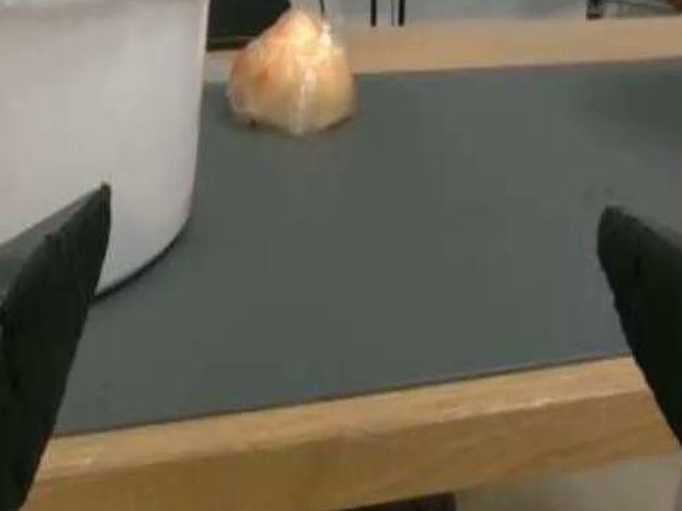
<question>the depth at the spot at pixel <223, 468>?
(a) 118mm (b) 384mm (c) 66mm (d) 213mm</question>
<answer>d</answer>
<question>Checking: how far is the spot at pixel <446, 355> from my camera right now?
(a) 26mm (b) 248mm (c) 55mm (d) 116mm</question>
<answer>b</answer>
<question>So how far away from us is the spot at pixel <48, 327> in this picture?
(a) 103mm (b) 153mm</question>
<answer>a</answer>
